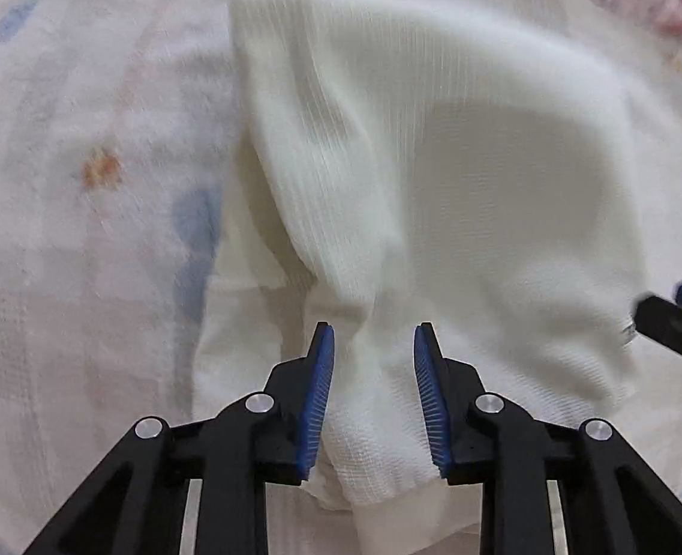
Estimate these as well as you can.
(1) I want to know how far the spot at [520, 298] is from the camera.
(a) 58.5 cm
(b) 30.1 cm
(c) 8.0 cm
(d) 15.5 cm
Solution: (d)
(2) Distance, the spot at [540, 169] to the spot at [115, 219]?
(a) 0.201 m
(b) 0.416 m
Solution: (a)
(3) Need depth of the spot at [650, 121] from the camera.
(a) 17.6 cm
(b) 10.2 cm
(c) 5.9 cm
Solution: (a)
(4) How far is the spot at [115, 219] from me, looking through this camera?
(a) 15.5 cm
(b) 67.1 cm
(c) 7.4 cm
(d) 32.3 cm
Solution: (a)
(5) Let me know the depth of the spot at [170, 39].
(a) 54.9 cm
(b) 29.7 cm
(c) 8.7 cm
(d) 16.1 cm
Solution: (d)
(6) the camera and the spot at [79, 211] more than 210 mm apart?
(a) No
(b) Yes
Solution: (a)
